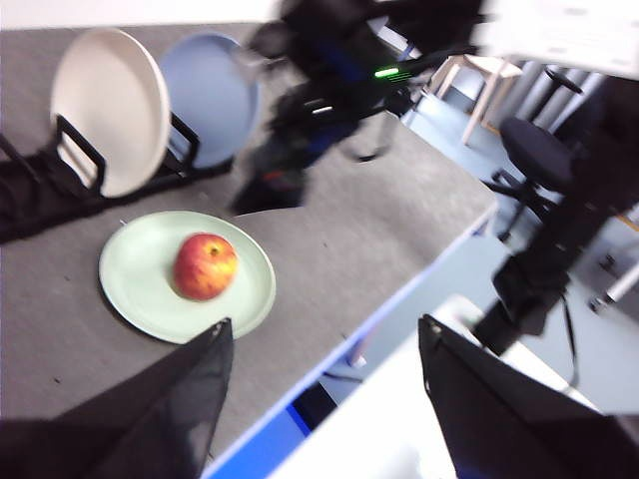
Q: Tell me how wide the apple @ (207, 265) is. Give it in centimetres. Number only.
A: 6.9
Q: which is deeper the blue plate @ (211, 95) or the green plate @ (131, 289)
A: blue plate
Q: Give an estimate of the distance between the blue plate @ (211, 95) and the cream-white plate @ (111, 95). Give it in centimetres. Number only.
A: 14.7
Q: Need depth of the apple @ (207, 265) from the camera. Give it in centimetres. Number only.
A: 51.7
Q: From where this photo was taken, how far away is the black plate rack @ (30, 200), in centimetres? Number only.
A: 54.2
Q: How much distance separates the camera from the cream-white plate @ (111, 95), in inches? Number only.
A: 23.2
